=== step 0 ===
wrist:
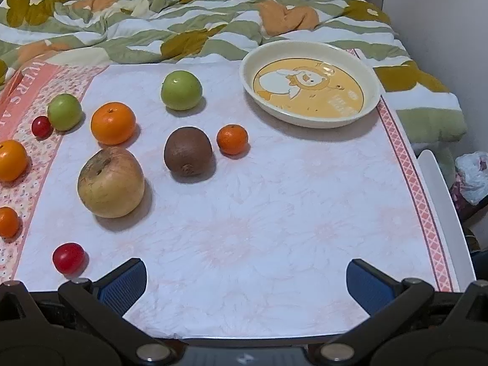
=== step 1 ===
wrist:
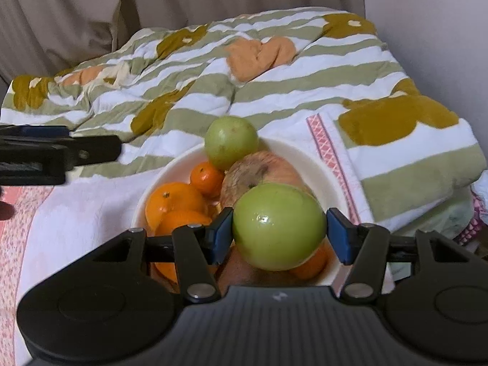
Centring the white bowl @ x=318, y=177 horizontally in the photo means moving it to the left.
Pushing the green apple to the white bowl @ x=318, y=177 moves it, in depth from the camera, farther
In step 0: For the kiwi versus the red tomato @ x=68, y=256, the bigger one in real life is the kiwi.
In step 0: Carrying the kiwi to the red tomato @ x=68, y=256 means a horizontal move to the left in the frame.
